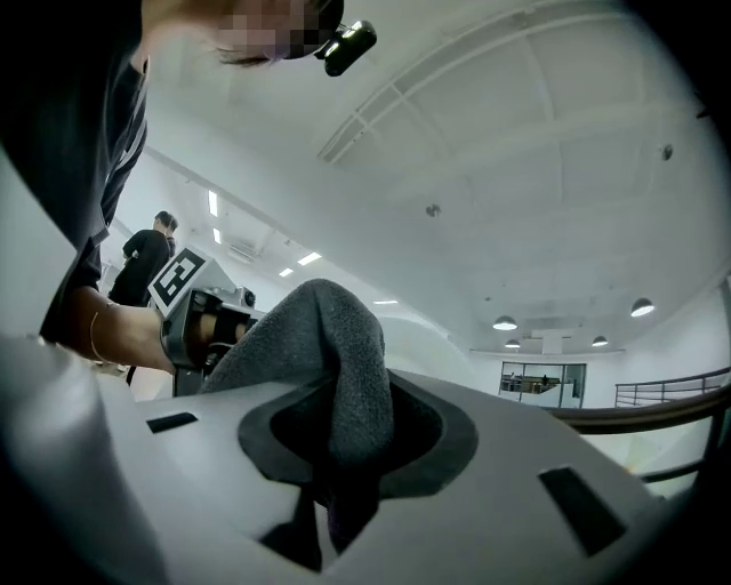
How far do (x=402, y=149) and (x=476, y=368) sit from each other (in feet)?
24.639

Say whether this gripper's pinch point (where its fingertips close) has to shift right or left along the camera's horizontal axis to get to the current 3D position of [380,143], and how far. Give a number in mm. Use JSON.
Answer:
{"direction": "right", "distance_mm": 285}

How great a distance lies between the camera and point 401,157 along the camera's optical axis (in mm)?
2100

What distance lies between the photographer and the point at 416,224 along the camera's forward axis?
3.139 metres

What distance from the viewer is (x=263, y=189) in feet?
5.910

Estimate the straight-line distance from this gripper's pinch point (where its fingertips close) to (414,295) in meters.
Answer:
3.505

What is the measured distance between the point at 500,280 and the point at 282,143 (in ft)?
16.860

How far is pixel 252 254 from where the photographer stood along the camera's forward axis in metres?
6.183

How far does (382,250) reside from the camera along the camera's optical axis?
9.556 feet

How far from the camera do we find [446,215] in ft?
9.051

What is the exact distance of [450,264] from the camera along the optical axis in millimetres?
3745

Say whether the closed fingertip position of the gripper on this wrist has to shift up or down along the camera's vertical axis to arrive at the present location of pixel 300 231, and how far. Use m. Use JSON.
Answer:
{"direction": "up", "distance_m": 0.774}

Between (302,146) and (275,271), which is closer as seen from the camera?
(302,146)

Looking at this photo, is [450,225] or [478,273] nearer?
[450,225]

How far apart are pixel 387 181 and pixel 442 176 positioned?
2.798 ft

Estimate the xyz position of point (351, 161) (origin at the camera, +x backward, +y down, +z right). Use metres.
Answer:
(-2.325, -1.931, -0.149)

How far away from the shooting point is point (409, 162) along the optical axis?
2141 millimetres

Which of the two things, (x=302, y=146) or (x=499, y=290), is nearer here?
(x=302, y=146)

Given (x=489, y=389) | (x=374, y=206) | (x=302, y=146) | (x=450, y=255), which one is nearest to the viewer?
(x=302, y=146)

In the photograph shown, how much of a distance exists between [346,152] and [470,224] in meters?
2.417

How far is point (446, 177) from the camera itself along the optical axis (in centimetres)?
217.4

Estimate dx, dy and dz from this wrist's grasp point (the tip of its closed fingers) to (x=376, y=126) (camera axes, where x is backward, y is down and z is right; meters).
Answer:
(-1.672, -2.162, 0.210)

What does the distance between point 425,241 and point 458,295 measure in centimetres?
206.3

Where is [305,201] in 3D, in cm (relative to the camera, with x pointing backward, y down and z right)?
(-213.4, -114.7, -74.5)

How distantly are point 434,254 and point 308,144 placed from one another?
10.489 ft

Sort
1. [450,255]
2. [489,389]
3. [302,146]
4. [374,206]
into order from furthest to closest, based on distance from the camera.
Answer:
[489,389]
[450,255]
[374,206]
[302,146]

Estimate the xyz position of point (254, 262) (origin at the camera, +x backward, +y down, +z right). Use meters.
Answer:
(-6.383, -1.003, -4.363)
